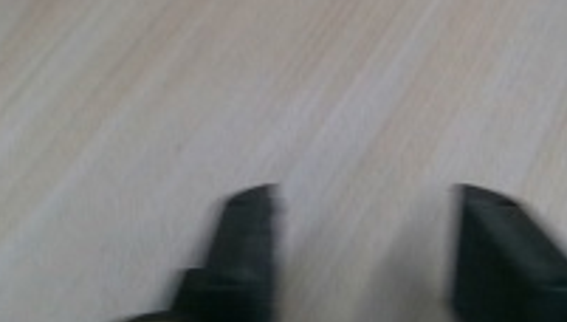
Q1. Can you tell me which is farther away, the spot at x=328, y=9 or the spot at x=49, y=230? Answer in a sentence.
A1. Checking the spot at x=328, y=9 against the spot at x=49, y=230, the farther from the camera turns out to be the spot at x=328, y=9.

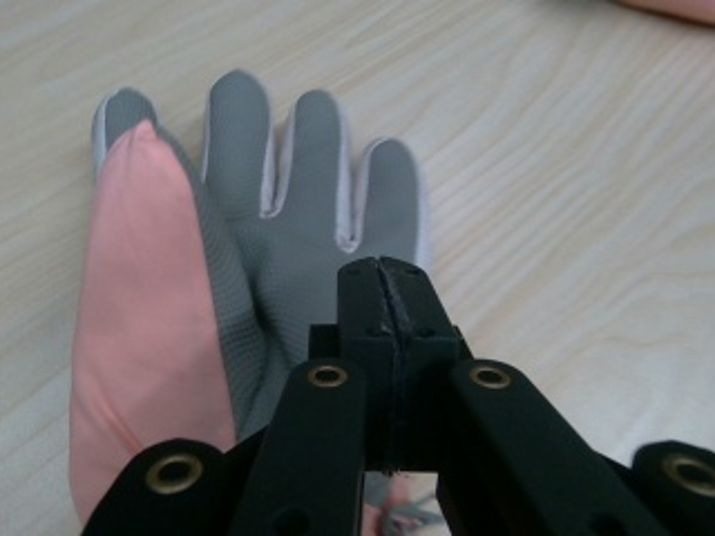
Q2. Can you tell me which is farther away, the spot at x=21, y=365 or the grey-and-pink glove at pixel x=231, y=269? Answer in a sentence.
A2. Checking the spot at x=21, y=365 against the grey-and-pink glove at pixel x=231, y=269, the farther from the camera turns out to be the spot at x=21, y=365.

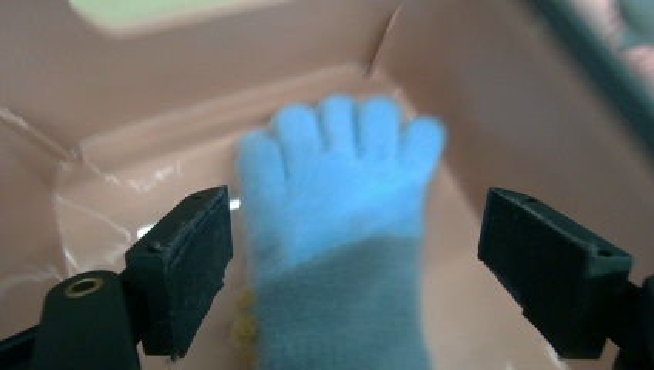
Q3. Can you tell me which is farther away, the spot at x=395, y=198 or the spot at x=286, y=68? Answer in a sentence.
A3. Checking the spot at x=395, y=198 against the spot at x=286, y=68, the farther from the camera turns out to be the spot at x=286, y=68.

